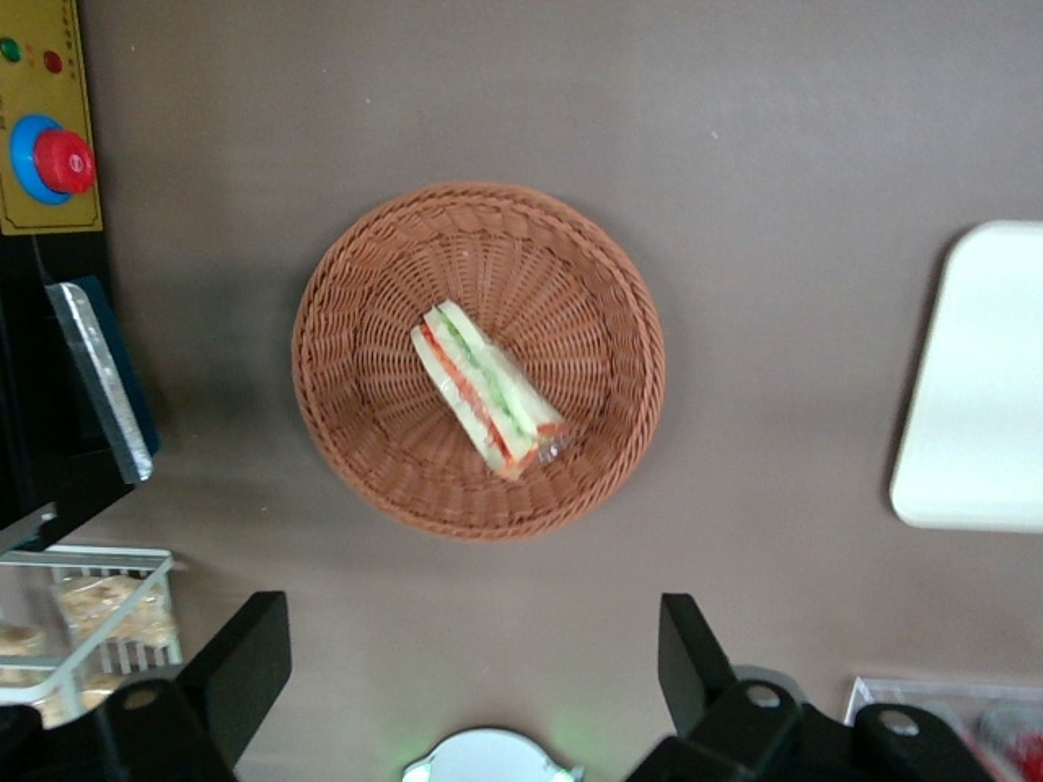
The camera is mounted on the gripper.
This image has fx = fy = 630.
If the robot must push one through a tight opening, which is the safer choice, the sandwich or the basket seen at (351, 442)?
the sandwich
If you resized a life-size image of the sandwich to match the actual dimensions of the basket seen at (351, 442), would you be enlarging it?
yes
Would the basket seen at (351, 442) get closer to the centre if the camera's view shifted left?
yes
